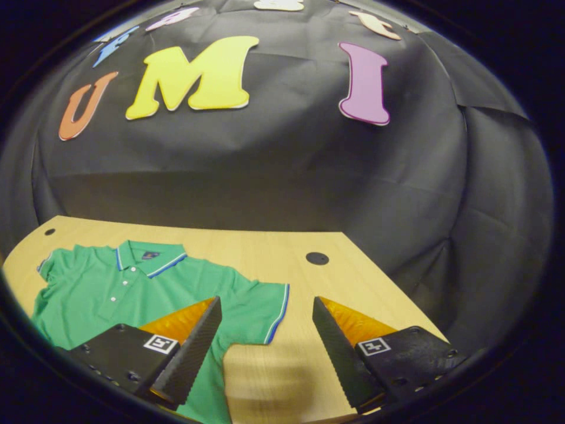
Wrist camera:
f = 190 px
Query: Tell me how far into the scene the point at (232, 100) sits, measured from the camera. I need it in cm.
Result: It's roughly 37.1 centimeters from the lens.
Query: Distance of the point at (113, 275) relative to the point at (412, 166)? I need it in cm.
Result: Roughly 80.0 centimeters.
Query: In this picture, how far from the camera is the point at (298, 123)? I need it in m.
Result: Approximately 0.411 meters.
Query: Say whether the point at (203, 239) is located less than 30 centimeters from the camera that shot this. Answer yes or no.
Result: No.
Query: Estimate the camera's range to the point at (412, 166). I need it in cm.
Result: About 46.5 centimeters from the camera.
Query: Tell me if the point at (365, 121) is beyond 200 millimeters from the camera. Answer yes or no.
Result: Yes.
